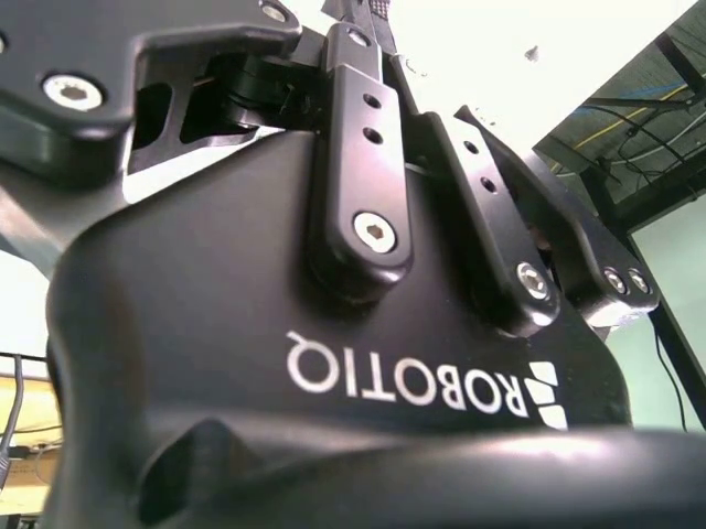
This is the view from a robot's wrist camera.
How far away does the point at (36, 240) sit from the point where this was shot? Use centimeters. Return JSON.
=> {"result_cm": 7.2}
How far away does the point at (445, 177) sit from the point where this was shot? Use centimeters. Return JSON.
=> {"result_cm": 10.7}
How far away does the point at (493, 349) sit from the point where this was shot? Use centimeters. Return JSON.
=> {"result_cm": 8.3}
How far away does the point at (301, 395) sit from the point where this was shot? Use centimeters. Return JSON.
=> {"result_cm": 6.1}
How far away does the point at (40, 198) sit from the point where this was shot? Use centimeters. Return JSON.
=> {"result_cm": 7.1}
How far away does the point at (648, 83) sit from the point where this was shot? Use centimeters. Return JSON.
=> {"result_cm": 101.4}
